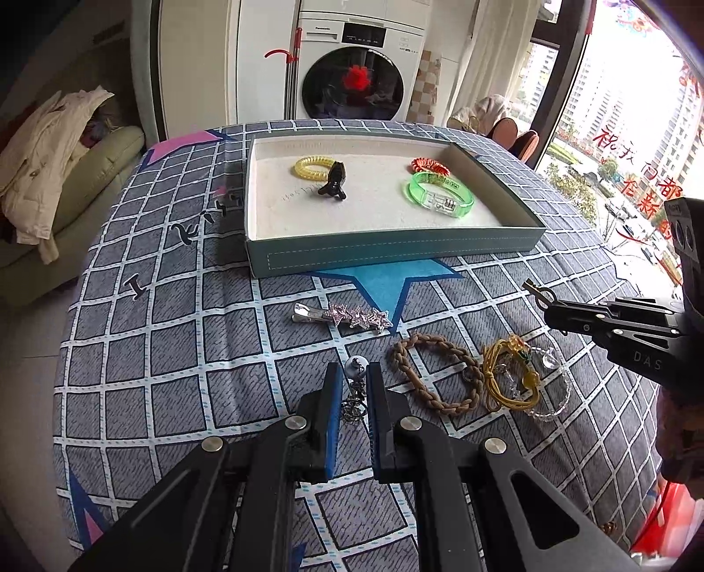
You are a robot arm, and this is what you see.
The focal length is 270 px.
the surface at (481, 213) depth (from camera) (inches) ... 11
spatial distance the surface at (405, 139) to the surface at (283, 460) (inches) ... 15
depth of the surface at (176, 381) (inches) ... 5
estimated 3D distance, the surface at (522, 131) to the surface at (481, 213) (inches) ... 37
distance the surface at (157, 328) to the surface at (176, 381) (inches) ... 2
